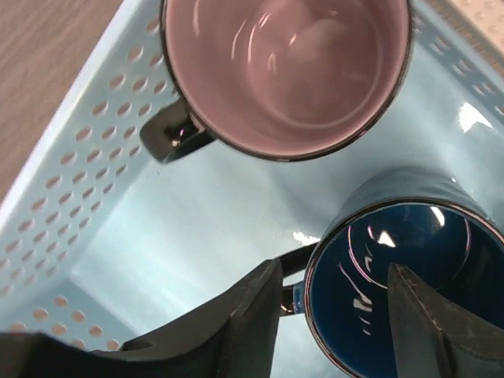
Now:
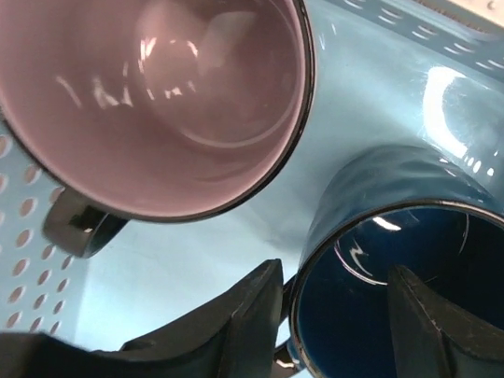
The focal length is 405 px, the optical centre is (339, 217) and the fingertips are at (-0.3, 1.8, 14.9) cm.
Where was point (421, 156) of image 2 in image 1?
[449, 182]
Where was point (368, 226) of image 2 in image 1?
[383, 224]
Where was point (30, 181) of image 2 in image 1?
[138, 89]
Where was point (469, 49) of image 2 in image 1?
out of view
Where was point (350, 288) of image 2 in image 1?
[352, 282]
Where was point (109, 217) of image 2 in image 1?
[201, 134]
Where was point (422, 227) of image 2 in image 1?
[427, 245]
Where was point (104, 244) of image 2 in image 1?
[176, 159]
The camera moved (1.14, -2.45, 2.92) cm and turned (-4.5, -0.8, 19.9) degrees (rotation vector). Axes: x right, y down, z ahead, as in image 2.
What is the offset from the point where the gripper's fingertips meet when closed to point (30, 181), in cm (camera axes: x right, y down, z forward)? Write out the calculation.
In image 1: (138, 89)
Lens distortion: small
Without the rotation = (138, 89) rotated by (4.5, 0.8, -19.9) degrees = (103, 132)
Parallax in x = 103 - 30 = 73 px
Pixels from centre = 103 - 339 = -236 px
Depth = (focal length * move right - pixels from centre * move ahead) / parallax = (405 * 1.14 - (-236) * 2.92) / 73 = (461.7 - (-689.12)) / 73 = 1150.82 / 73 = 15.8 cm
Right of the camera = (x - centre x) * depth / focal length = (30 - 339) * 15.8 / 405 = -12.1 cm
Down from the camera = (y - centre y) * depth / focal length = (181 - 217) * 15.8 / 405 = -1.4 cm
From the fingertips = (right, down, depth) - fingertips = (-12.1, -1.4, 15.8) - (-0.3, 1.8, 14.9) = (-11.8, -3.2, 0.9) cm
Between the fingers? no
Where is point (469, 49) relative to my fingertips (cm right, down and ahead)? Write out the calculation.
In image 1: out of view, so can't triangulate
Depth ≈ 15.2 cm
Right of the camera = (x - centre x) * depth / focal length = (469 - 339) * 15.2 / 405 = 4.9 cm
Down from the camera = (y - centre y) * depth / focal length = (49 - 217) * 15.2 / 405 = -6.3 cm
From the fingertips = (right, down, depth) - fingertips = (4.9, -6.3, 15.2) - (-0.3, 1.8, 14.9) = (5.2, -8.1, 0.3) cm
Between the fingers? no
